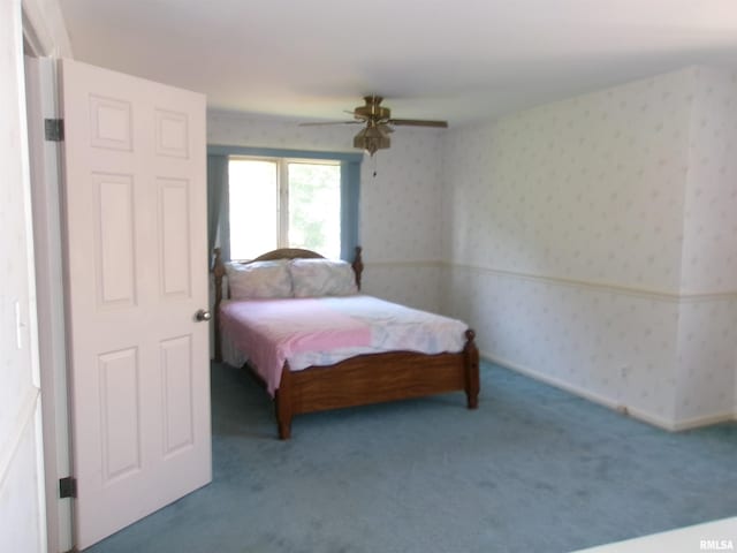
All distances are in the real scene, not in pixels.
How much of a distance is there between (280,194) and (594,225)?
9.64ft

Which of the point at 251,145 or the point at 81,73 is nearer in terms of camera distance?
the point at 81,73

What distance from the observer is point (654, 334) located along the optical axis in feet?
12.5

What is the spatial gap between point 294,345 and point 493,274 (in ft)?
8.37

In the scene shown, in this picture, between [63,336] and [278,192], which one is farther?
[278,192]

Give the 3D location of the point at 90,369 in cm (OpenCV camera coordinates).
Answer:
(-115, 38, 235)

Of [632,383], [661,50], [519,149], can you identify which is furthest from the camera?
[519,149]

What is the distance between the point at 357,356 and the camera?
148 inches

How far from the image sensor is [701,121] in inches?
140

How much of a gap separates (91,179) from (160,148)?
37 cm

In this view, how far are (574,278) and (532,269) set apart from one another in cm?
49

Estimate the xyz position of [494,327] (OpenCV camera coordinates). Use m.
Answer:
(1.21, 0.49, 5.48)

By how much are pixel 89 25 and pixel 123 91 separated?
728mm

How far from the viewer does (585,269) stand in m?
4.35

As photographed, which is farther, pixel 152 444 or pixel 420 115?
pixel 420 115

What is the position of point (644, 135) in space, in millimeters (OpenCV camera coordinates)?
(1847, -945, 3816)

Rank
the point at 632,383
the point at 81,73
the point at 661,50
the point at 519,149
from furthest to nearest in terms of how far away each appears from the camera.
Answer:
1. the point at 519,149
2. the point at 632,383
3. the point at 661,50
4. the point at 81,73

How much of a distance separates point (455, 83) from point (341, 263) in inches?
88.3

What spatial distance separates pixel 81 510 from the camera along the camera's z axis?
236 cm

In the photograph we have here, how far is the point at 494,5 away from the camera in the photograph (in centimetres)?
250

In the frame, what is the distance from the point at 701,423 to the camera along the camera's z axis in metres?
3.78

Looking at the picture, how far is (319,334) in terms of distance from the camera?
3.68 metres

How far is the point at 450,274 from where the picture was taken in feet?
20.2
